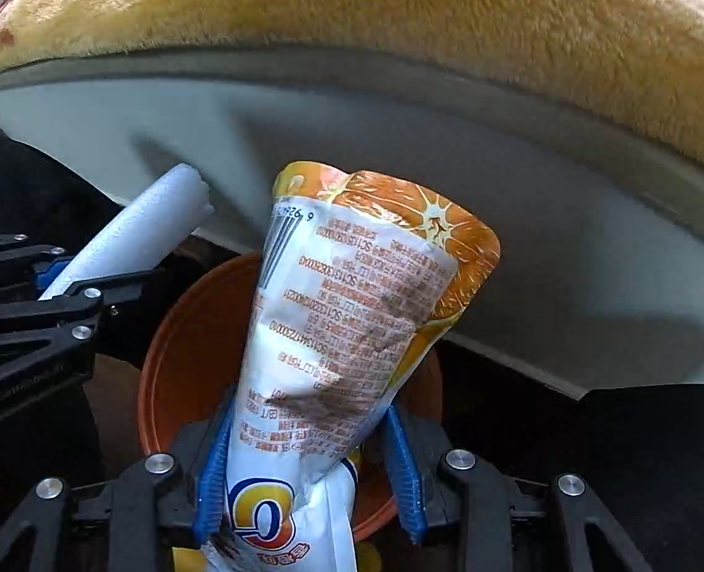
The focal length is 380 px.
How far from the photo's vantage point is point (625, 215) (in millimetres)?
148

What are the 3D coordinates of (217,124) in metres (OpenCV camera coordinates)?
(-0.097, -0.121, 0.252)

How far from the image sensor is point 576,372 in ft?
1.112

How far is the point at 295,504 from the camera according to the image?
86mm

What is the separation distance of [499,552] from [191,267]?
1.824 feet

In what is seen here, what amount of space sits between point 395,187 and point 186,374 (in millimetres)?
293

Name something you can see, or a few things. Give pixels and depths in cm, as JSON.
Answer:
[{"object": "foam tube", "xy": [134, 240], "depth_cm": 14.2}, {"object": "orange-and-white drink pouch", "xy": [343, 327], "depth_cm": 8.1}]

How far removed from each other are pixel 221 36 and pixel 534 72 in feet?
0.387

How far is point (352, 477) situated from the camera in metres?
0.101

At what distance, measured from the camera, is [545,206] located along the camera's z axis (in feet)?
0.585

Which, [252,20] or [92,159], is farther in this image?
[92,159]

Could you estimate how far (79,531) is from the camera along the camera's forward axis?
0.172 feet

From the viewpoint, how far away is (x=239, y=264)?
0.987ft

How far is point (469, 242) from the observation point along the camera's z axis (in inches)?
3.34

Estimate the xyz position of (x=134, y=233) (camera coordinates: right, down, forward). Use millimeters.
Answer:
(-92, -23, 142)

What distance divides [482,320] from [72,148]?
0.596 m

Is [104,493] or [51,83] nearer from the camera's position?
[104,493]

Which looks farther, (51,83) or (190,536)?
(51,83)
